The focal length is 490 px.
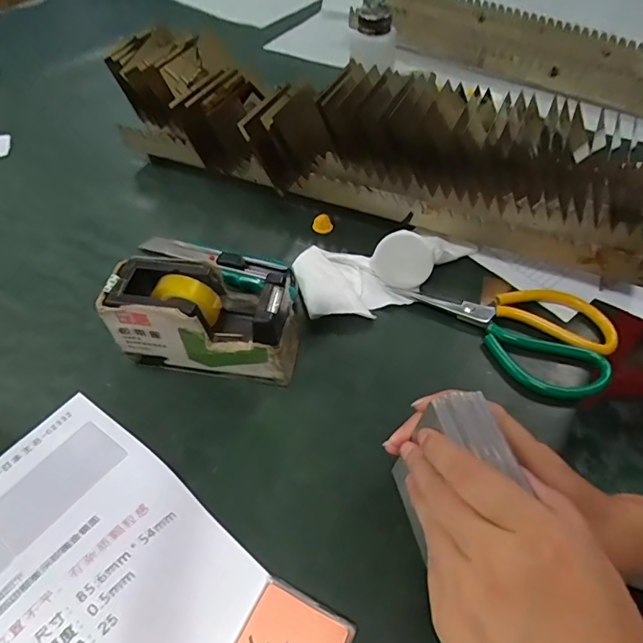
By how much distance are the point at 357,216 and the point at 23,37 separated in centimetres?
73.5

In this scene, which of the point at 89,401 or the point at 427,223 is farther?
the point at 427,223

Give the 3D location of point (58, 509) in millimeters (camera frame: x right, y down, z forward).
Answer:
(-174, 124, 320)

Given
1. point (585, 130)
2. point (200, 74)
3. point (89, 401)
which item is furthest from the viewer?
point (200, 74)

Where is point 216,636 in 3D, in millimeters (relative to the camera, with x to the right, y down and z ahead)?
(-61, 182, 282)

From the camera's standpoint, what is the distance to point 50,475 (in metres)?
0.340

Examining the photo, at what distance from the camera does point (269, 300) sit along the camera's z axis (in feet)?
1.150

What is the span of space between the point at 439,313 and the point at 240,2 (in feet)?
3.354

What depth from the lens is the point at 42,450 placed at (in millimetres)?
358

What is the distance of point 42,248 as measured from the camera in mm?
494

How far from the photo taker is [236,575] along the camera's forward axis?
0.302 m

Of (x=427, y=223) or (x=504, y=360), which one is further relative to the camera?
(x=427, y=223)

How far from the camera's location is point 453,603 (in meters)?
0.207

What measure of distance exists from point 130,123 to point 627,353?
1088mm

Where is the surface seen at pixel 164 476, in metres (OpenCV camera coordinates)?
(-0.108, 0.107, 0.334)

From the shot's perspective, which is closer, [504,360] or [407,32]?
[504,360]

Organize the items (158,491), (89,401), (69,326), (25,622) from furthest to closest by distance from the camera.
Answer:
(69,326)
(89,401)
(158,491)
(25,622)

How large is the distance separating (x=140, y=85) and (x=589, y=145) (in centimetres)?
54.2

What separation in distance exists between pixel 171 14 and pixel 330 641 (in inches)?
36.30

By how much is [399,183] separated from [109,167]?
33.4cm

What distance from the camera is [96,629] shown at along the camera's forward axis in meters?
0.267

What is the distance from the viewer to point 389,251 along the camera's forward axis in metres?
0.440

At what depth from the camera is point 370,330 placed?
16.68 inches
